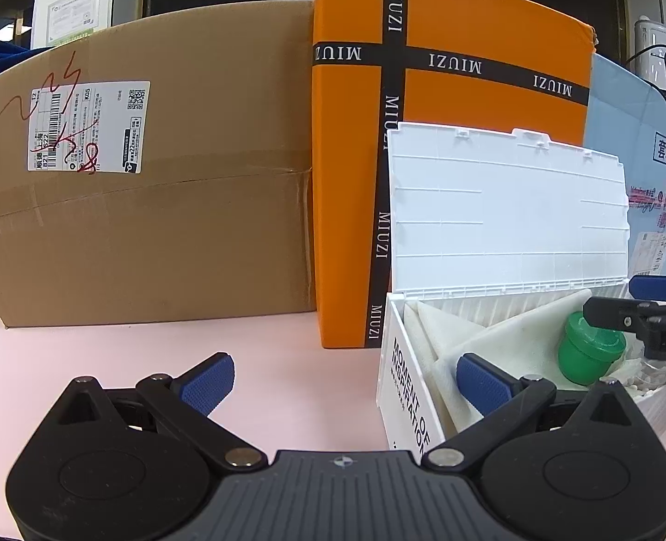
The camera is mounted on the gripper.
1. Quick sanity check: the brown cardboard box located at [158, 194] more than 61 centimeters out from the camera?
no
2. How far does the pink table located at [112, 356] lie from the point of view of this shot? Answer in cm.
27.6 centimeters
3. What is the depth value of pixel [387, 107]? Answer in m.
0.195 meters
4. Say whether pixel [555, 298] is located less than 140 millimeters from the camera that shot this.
no
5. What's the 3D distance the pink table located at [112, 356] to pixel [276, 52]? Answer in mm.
302 millimeters
